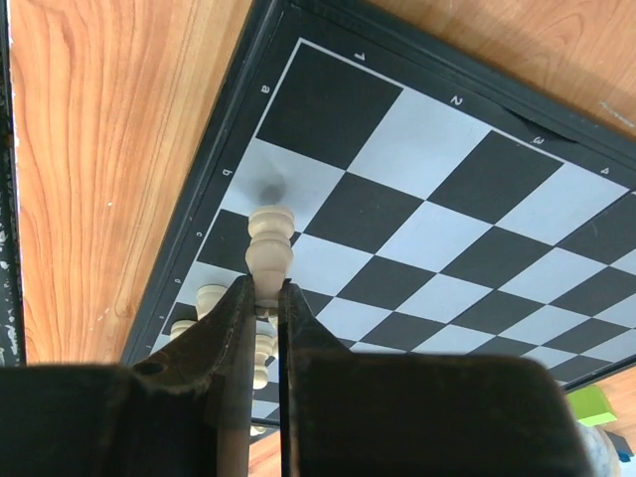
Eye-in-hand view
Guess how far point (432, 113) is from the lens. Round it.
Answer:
Close to 5 inches.
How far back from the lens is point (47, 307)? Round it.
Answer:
About 9 inches.
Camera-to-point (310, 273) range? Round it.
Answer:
The depth is 8 inches.
